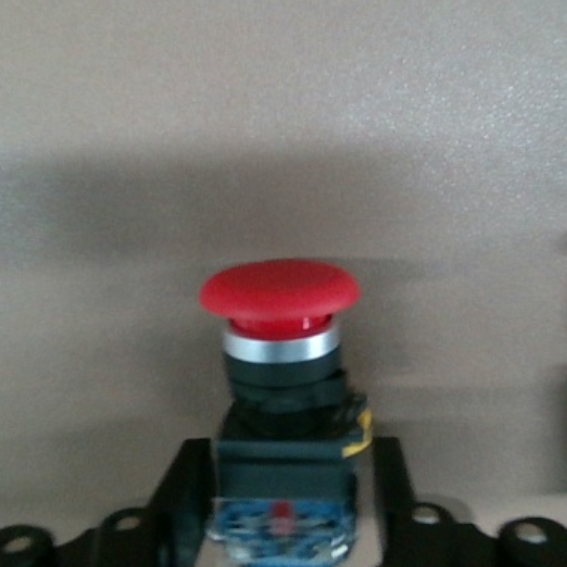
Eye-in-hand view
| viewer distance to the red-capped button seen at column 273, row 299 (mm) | 129 |
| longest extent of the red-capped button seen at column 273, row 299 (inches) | 1.4 |
